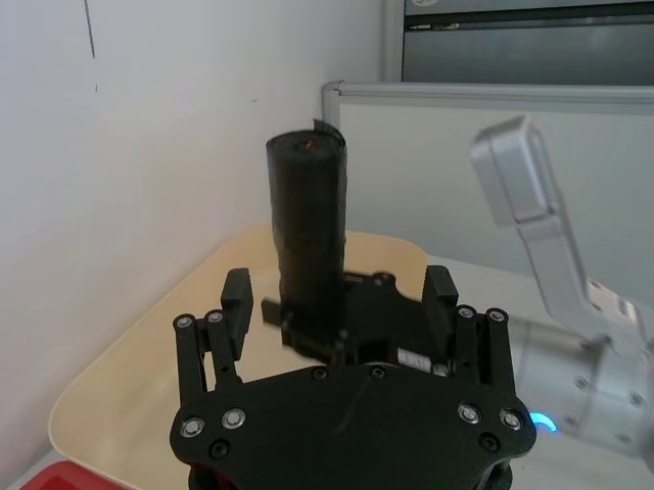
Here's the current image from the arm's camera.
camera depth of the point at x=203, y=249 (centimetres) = 52.8
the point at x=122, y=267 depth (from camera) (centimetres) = 41.8
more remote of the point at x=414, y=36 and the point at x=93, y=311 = point at x=414, y=36
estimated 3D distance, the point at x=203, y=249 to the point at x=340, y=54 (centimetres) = 53.7
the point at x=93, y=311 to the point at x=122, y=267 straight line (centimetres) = 5.2
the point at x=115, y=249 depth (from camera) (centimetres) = 40.7
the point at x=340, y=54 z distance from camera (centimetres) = 82.9
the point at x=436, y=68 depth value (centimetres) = 106.3
